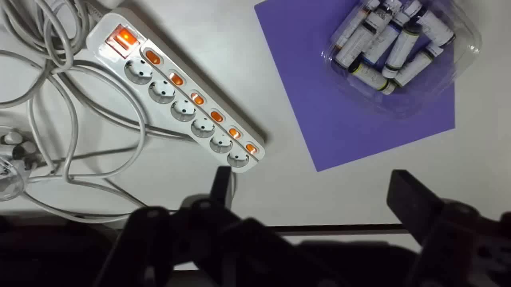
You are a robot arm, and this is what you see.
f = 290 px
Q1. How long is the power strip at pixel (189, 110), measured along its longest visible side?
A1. 31.7 cm

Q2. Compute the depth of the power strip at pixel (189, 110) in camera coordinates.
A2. 47.5 cm

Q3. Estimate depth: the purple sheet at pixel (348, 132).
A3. 53.7 cm

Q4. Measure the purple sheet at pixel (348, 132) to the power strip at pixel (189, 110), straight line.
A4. 28.7 cm

